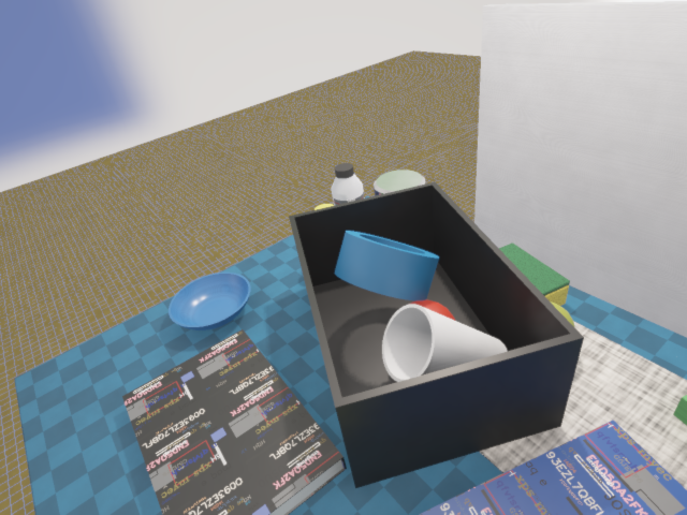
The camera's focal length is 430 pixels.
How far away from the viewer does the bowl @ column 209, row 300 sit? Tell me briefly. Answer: About 631 millimeters from the camera.
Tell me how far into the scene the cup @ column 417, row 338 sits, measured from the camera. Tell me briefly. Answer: Its depth is about 416 millimeters.
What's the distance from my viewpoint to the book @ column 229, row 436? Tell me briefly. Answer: About 426 millimeters from the camera.
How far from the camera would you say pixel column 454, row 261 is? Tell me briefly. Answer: Somewhere near 560 millimeters.
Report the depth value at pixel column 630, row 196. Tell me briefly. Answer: Pixel column 630, row 196 sits about 787 millimeters away.
